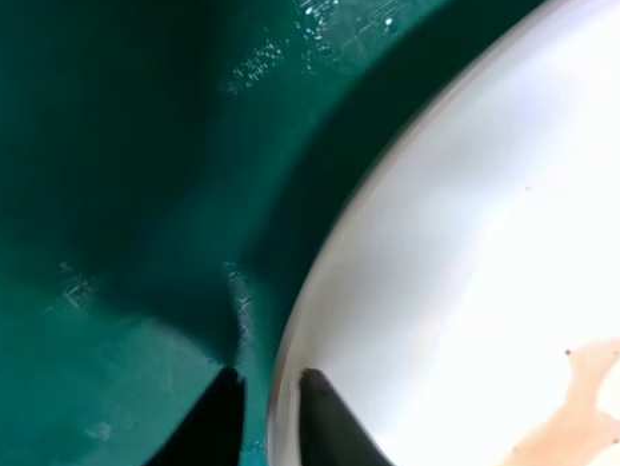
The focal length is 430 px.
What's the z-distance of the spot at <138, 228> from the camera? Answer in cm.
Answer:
About 8.3 centimetres.
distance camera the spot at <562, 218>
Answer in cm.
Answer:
That's 9.7 centimetres.
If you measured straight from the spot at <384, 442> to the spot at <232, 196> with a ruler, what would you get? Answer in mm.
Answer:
approx 76 millimetres
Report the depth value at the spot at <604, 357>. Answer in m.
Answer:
That's 0.117 metres.
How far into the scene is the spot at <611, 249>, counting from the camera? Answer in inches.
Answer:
4.0 inches.
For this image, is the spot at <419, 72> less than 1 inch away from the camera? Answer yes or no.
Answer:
no
